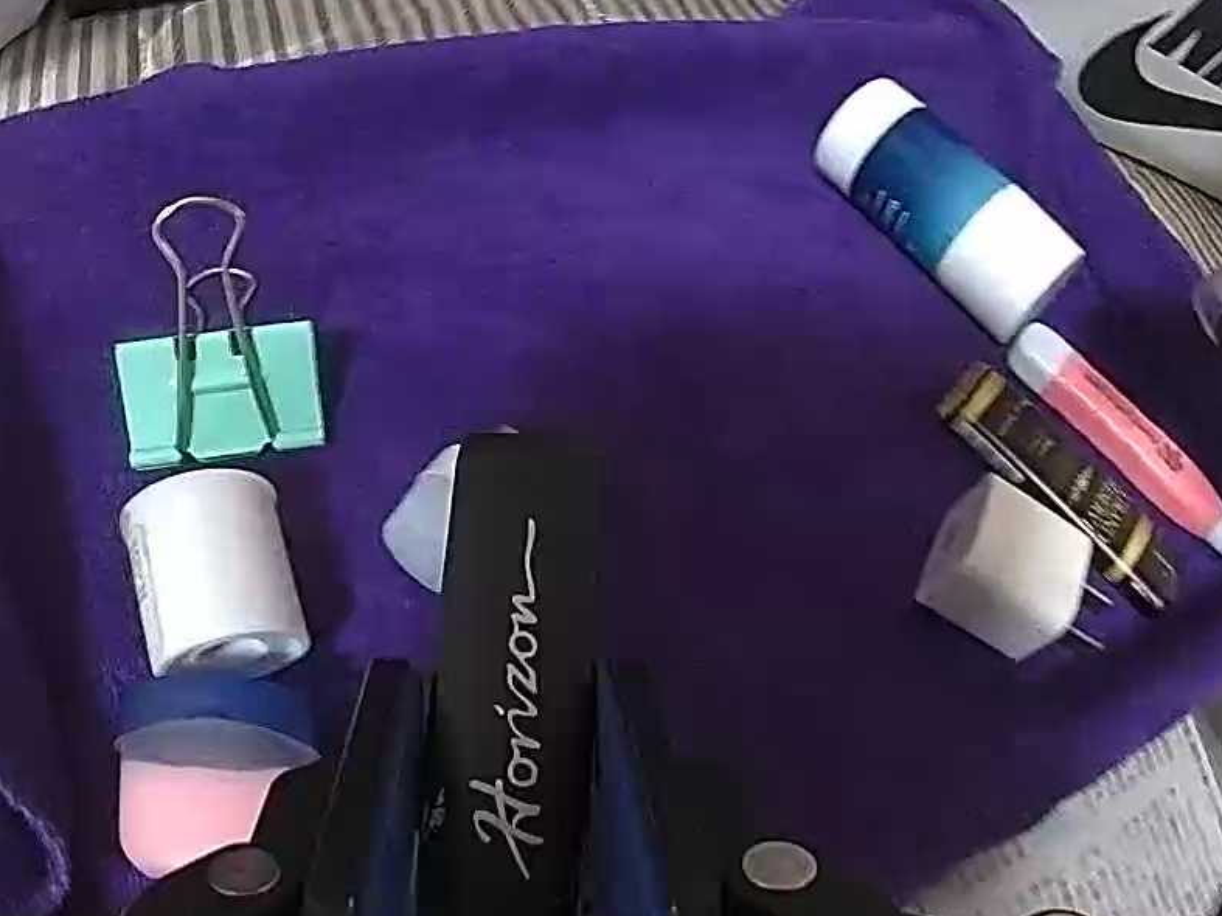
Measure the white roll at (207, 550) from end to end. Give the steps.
Real size ≈ 3.6 cm
Opposite edges: (190, 472), (235, 674)
Size in pixels = √((235 - 190)² + (674 - 472)²) = 207 px
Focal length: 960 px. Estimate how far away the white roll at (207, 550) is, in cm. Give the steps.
Depth = focal length × real size / size in pixels = 960 × 3.6 / 207 = 16.7 cm
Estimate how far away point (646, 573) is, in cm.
19.4
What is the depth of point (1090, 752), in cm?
14.9
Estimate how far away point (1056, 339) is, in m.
0.228
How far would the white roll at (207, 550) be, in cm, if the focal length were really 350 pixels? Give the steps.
Depth = focal length × real size / size in pixels = 350 × 3.6 / 207 = 6.1 cm
